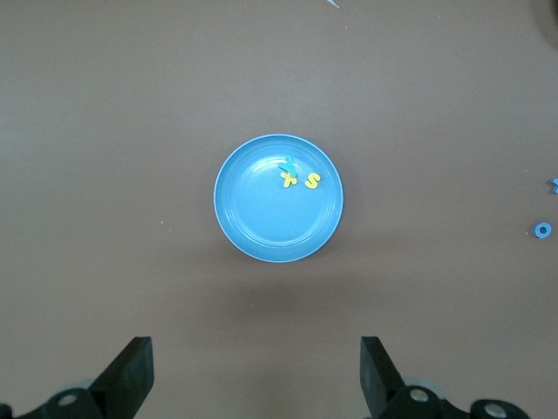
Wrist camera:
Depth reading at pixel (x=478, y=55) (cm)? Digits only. 52.3
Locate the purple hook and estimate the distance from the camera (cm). not found
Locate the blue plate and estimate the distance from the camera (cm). (x=259, y=217), 55.9 cm
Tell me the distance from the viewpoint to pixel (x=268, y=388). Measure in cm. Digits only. 60.6
